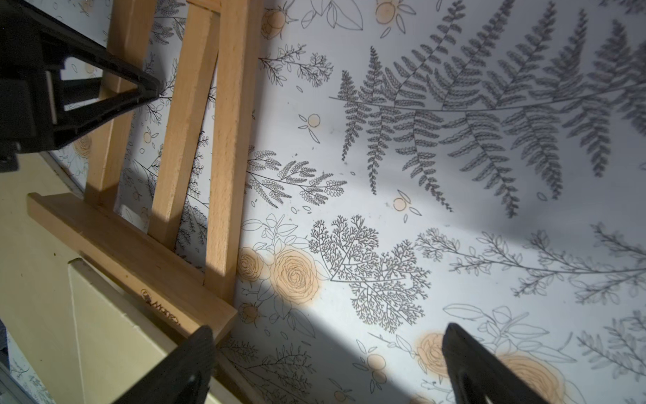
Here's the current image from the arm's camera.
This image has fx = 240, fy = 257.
> how far away is point 167,285 from the camera in this shot
173 millimeters.
> distance from camera to point 161,191?
200 millimeters.
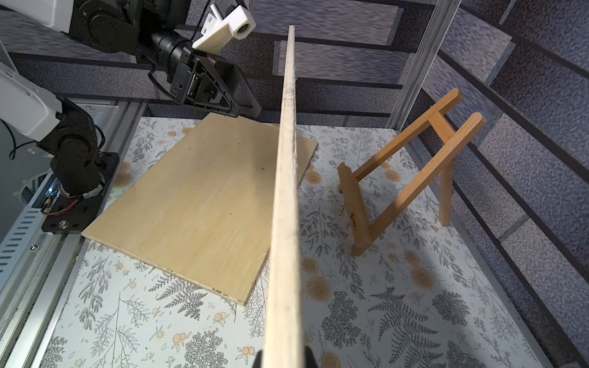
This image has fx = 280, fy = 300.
> how far away is point 106,137 from the camera in this shot
620 millimeters.
> distance from camera to point 538,163?
502 millimeters.
